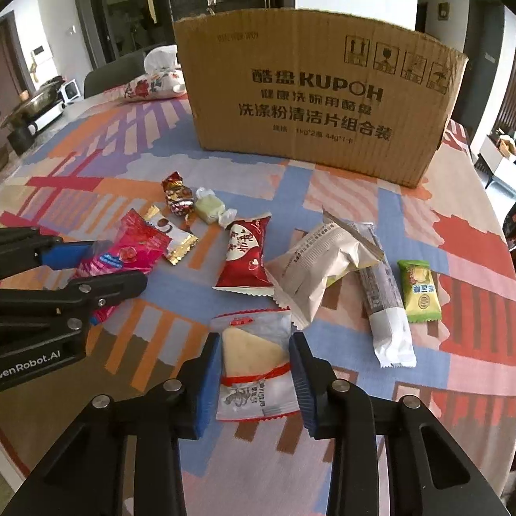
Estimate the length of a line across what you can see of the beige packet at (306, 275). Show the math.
Real size ≈ 6.2 cm
Edges: (277, 302), (357, 230)
Apparent size = √((357 - 277)² + (302 - 230)²) = 108 px
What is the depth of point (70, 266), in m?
0.133
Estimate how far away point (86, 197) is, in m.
0.221
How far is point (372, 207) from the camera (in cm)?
18.4
